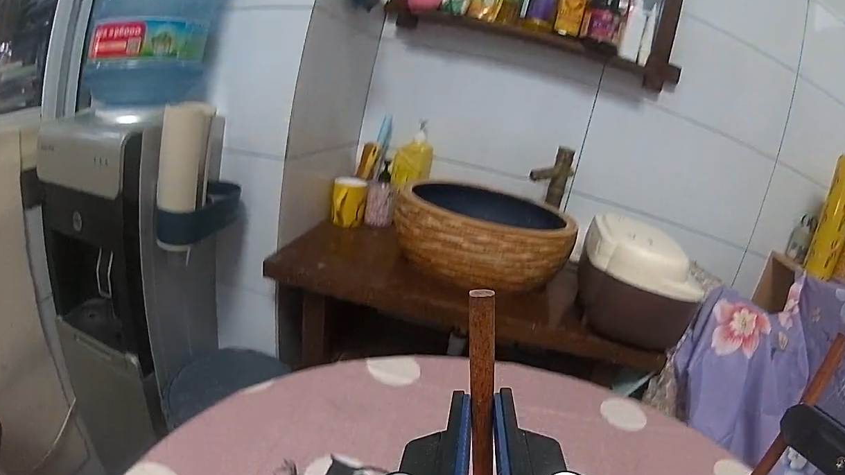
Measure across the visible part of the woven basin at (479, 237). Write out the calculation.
Real span ≈ 34.3 cm
Edge pixels: (394, 215), (565, 262)
Span in pixels = √((565 - 394)² + (262 - 215)²) = 177 px
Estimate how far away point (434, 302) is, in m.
0.743
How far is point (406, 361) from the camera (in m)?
0.558
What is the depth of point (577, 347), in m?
0.754
